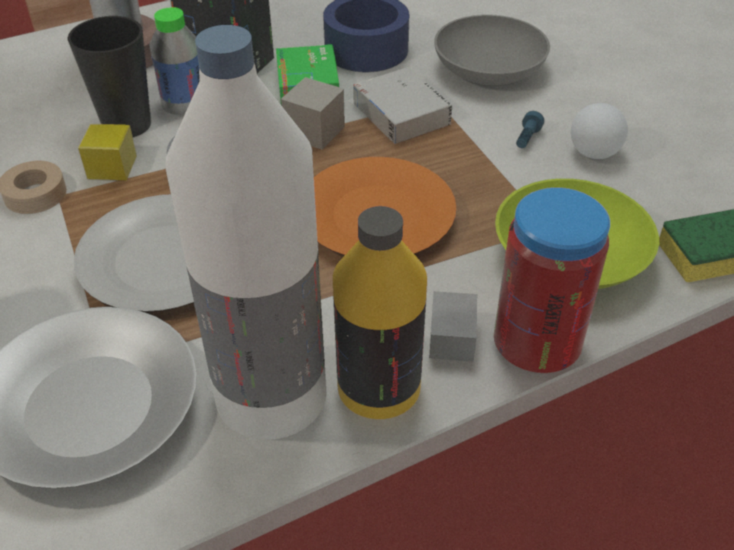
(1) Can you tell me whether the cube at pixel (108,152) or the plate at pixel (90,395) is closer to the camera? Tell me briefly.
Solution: The plate is nearer.
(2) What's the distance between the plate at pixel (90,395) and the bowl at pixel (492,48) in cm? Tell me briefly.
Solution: The distance is about 64.0 cm.
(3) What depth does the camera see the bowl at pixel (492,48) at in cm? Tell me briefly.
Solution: About 104.7 cm from the camera.
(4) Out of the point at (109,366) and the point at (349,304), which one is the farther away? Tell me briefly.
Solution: The point at (109,366) sits farther back.
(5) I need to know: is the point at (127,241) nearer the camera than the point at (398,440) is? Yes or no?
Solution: No.
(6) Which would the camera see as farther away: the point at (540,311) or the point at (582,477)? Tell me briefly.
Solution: Farther: the point at (582,477)
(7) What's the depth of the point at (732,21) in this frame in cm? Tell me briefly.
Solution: The point at (732,21) sits about 110.3 cm away.
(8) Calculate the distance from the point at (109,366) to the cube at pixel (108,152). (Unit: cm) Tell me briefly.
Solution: About 25.1 cm.
